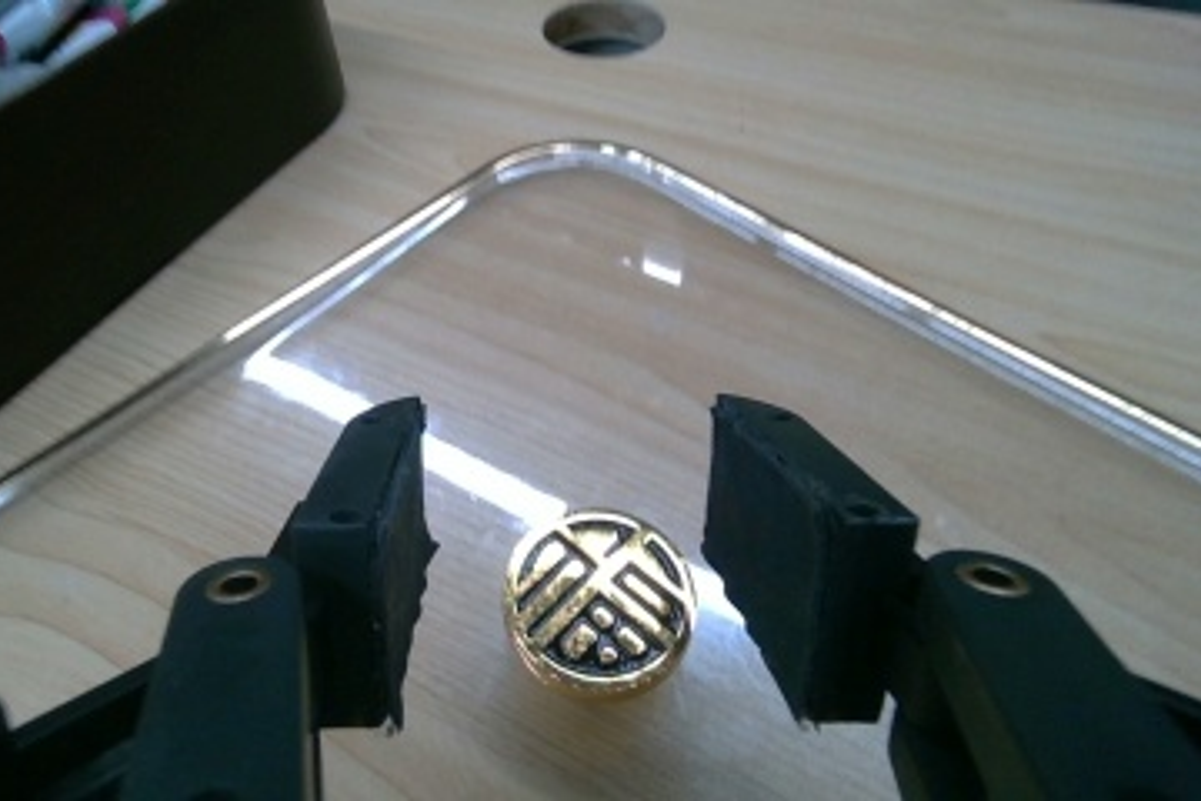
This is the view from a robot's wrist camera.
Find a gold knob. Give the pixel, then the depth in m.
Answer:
[595, 602], 0.136 metres
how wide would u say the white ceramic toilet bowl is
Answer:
I don't see the white ceramic toilet bowl anywhere in the frame.
